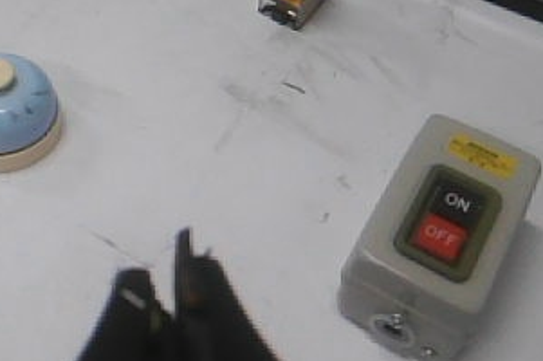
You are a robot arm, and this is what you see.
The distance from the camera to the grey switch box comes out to 36.7 cm.
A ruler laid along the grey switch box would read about 10.8 cm.
